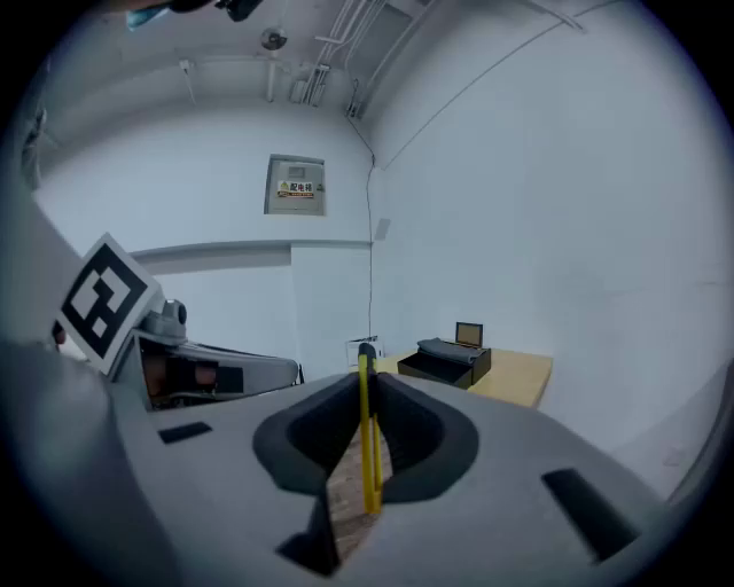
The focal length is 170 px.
Tell me how far into the scene the box seen at <447, 366> sits, measured from the camera. Report lengths in inches. Digits only. 20.9
